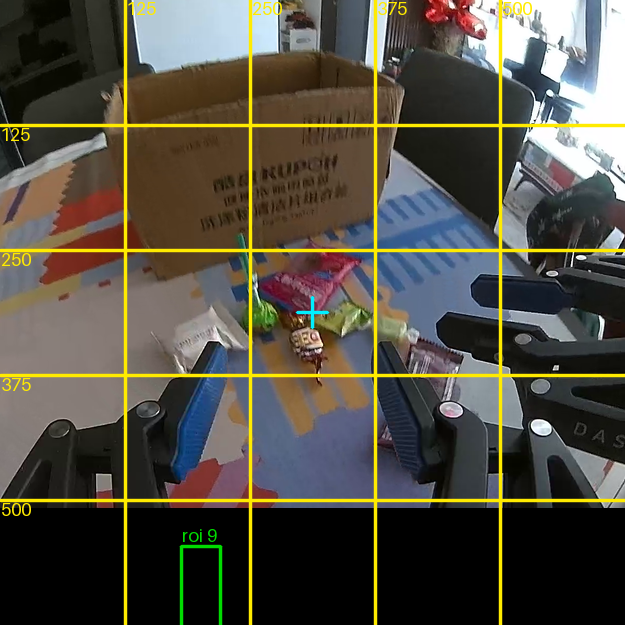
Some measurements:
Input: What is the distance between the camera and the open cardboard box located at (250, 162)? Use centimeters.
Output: 22.5
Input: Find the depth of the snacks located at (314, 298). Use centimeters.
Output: 24.9
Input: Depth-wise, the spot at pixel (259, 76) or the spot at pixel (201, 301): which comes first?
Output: spot at pixel (201, 301)
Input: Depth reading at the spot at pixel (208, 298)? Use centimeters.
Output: 26.2
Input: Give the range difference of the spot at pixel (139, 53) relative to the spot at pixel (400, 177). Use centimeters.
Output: 55.3
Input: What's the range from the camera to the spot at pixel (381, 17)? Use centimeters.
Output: 197.6
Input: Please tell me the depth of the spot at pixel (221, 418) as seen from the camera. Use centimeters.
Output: 19.1
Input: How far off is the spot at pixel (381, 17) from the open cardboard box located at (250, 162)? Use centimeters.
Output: 256.9
